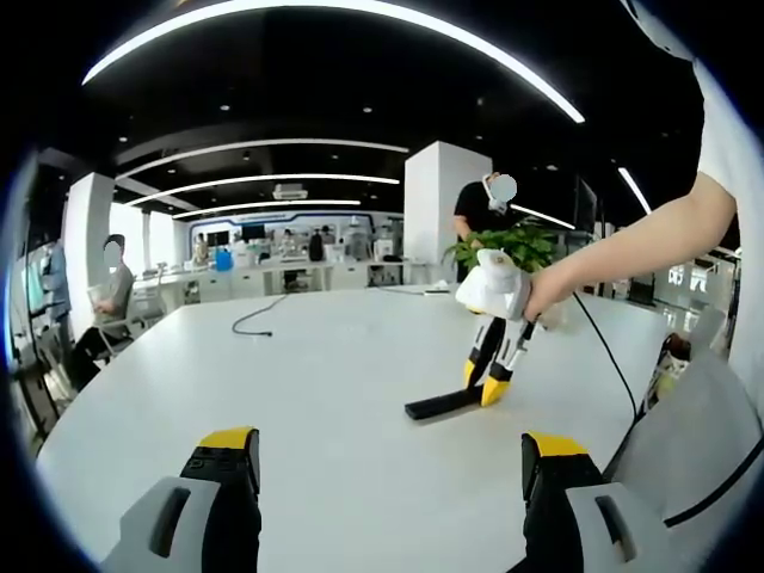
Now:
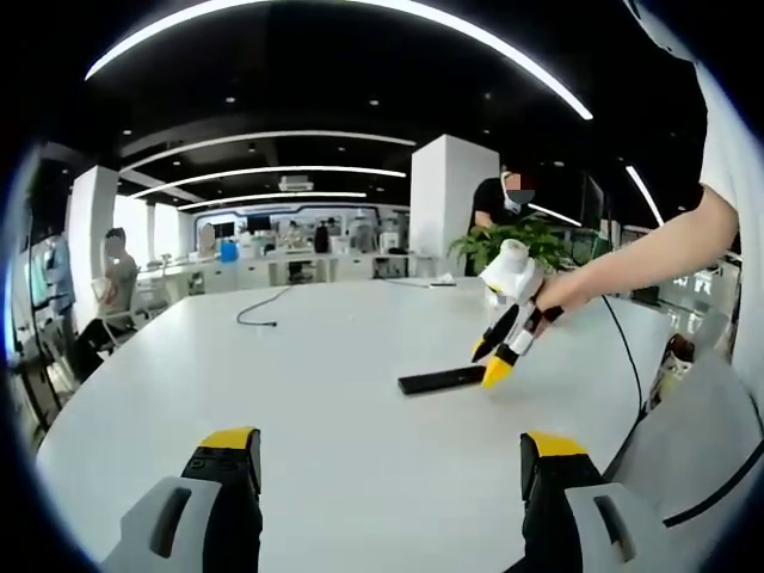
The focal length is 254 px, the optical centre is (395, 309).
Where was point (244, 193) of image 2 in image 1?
[238, 202]
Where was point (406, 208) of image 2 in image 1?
[400, 215]
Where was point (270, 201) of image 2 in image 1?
[265, 209]
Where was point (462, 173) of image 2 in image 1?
[455, 180]
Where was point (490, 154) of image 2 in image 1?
[482, 160]
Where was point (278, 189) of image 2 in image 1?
[273, 197]
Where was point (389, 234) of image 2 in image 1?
[384, 241]
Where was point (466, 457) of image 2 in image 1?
[464, 464]
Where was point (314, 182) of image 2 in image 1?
[308, 190]
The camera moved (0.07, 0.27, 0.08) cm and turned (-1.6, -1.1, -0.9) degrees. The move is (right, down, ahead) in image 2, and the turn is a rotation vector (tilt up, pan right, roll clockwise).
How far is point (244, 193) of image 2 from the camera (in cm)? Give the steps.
Same point in image 1: (238, 202)
Lens distortion: too large to triangulate
Estimated depth: about 451.9 cm
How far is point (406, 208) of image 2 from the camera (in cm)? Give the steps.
Same point in image 1: (400, 215)
Lens distortion: small
With the camera's turn undone = (400, 215) rotated by (1.6, 1.1, 0.9) degrees = (407, 207)
Shift in x = 407 - 406 = 1 px, too small to triangulate
Estimated depth: about 515.7 cm
